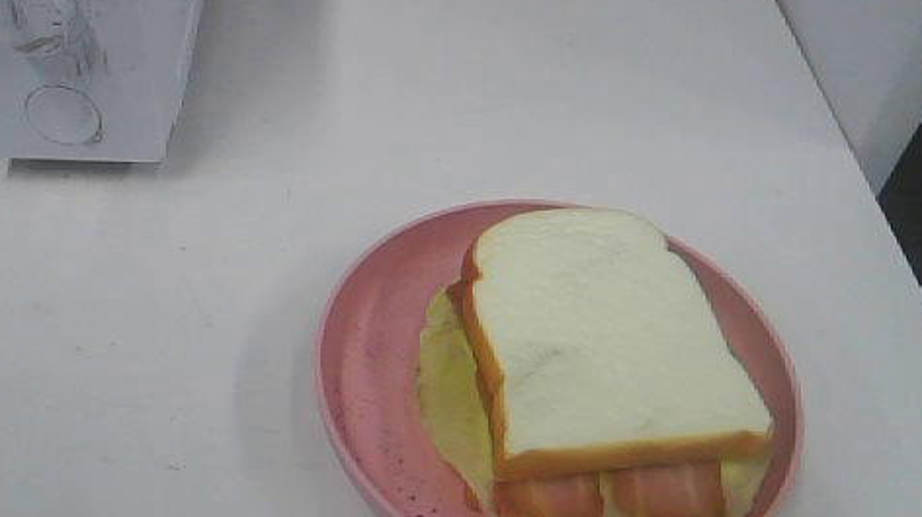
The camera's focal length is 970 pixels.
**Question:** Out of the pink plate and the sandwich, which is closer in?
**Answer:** the sandwich

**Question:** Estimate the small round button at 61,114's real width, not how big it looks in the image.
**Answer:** 0.035 m

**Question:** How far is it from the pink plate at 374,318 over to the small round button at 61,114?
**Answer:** 0.190 m

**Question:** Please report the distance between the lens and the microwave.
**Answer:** 0.432 m

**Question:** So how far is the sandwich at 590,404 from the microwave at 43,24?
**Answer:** 0.287 m

